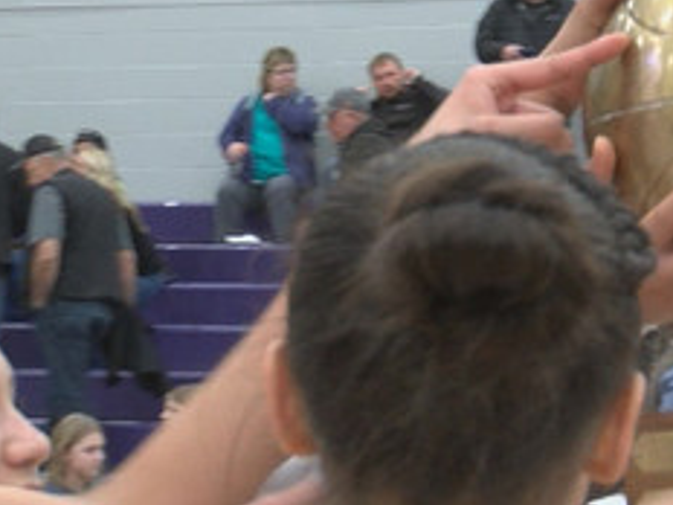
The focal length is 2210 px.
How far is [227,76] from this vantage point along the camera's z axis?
12201 mm

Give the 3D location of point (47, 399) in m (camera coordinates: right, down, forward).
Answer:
(-1.30, 0.66, 10.21)

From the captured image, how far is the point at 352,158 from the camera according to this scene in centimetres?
168

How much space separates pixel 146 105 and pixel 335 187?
11056mm

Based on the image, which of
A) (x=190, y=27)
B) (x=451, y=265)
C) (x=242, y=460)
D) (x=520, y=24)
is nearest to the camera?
(x=451, y=265)

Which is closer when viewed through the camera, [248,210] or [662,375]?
[662,375]

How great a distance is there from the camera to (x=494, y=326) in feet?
4.27

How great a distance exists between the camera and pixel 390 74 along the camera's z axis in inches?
420

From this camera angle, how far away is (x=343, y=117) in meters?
10.5

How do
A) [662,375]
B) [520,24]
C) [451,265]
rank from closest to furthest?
[451,265] → [662,375] → [520,24]

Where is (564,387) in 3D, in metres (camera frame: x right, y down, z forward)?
(0.14, 0.08, 1.31)

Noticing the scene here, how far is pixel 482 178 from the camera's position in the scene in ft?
4.41

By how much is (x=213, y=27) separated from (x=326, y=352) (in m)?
11.0

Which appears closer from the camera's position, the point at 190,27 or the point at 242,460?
the point at 242,460

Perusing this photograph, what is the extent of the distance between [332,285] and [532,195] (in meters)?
0.13

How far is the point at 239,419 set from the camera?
1788 mm

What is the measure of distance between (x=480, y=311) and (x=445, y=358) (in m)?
0.03

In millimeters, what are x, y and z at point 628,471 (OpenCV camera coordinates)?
(224, 169, 1692)

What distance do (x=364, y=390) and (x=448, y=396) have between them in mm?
54

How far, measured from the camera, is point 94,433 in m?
7.31

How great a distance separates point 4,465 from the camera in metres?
2.32

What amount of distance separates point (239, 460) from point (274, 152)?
9.55 metres

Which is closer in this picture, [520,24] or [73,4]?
[520,24]
